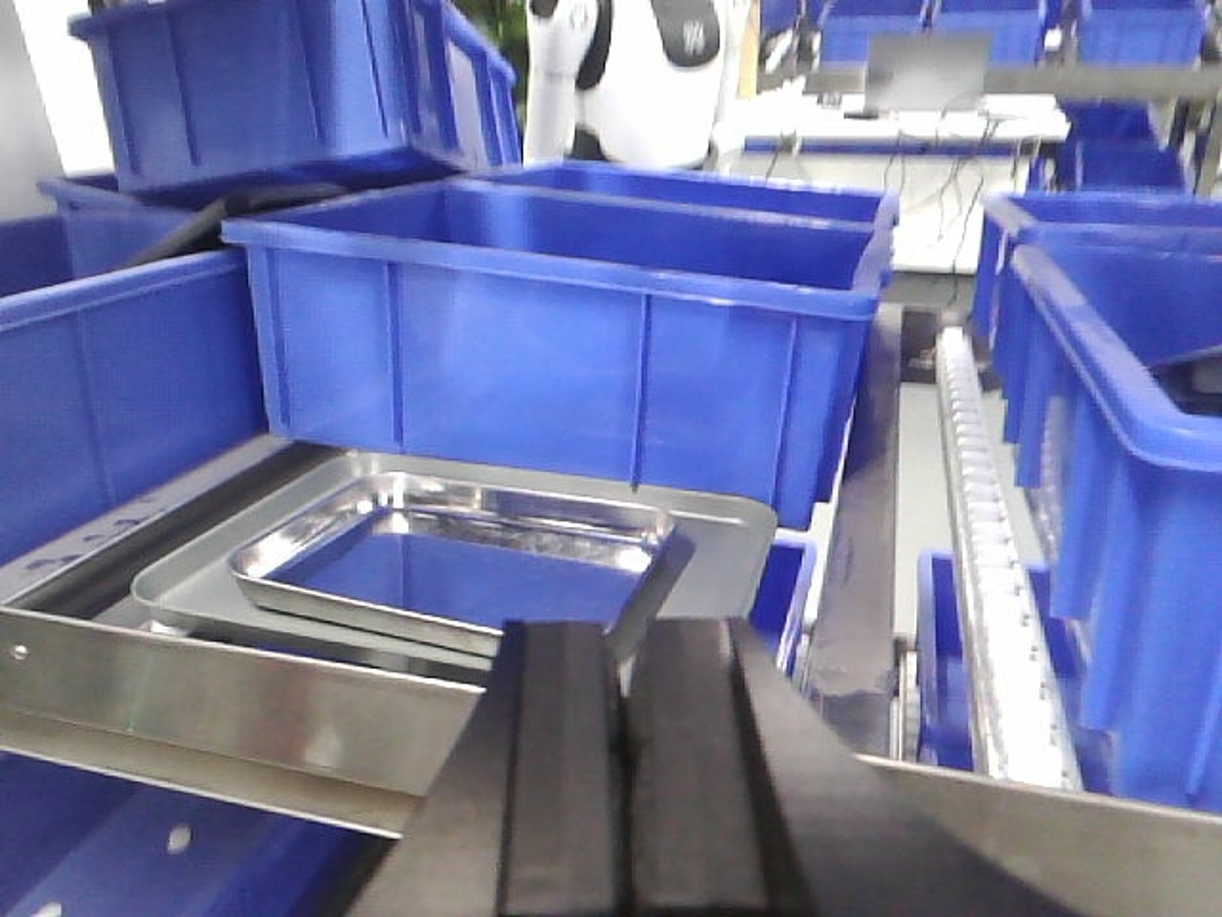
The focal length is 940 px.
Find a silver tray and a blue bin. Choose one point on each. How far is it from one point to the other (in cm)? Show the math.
Silver tray: at (583, 549), depth ≈ 62.5 cm
Blue bin: at (455, 319), depth ≈ 66.7 cm
Gap across the image ≈ 18.2 cm
Depth gap = 66.7 - 62.5 = 4.2 cm
Distance = √(gap across the image² + depth gap²) = √(18.2² + 4.2²) = 18.7 cm
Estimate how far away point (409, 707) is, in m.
0.44
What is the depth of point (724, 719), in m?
0.10
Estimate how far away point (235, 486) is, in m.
0.68
